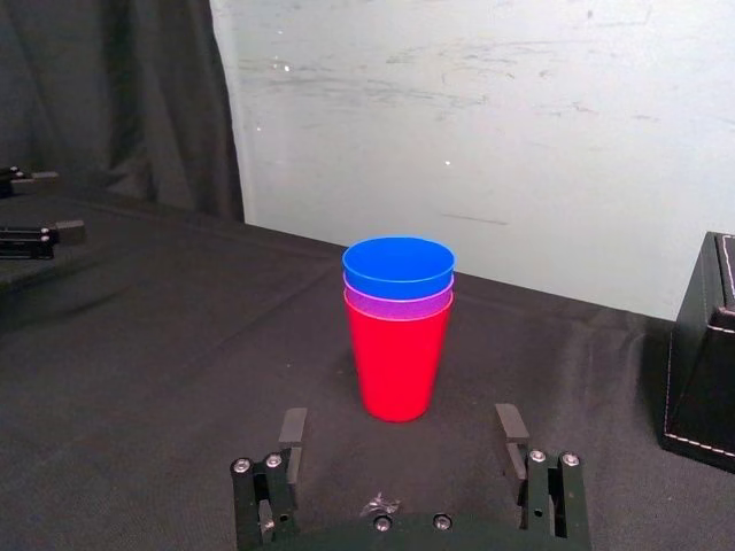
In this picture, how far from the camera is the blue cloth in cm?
blue cloth not visible

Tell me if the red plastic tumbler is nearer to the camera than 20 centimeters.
no

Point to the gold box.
not visible

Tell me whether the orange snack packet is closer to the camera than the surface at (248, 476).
not in frame

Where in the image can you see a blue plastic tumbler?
(397, 265)

